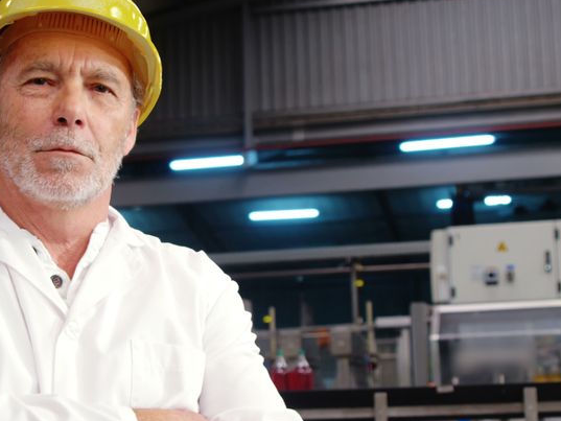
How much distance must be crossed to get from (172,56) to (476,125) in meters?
3.23

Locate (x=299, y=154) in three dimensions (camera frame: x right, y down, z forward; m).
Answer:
(0.18, -0.56, 9.67)

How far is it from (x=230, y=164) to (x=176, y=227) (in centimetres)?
146

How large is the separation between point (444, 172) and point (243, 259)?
2.00 metres

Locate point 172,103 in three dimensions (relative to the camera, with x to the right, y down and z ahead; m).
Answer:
(-1.12, -1.10, 9.98)

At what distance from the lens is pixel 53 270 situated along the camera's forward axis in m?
1.25

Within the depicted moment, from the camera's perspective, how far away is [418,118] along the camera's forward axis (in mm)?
9296

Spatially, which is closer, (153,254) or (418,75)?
(153,254)

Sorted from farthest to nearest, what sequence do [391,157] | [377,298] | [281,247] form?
[377,298], [281,247], [391,157]

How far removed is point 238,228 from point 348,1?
2.83 meters

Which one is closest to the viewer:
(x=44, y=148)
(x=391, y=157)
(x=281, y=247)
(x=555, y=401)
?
(x=44, y=148)

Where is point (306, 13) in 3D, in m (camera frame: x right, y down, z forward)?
(0.26, -2.00, 9.87)

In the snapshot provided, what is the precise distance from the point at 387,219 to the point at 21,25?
10115mm

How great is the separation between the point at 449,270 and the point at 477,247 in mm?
238

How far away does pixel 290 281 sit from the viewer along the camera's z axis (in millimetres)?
13583

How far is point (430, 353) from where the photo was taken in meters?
6.52

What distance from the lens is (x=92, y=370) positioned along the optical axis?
1.16m

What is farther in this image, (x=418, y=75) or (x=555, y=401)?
(x=418, y=75)

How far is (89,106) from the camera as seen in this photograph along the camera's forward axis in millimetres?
1270

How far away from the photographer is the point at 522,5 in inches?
368

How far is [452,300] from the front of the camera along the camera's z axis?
6447mm

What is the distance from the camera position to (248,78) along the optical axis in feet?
31.7

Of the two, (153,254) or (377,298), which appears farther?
(377,298)
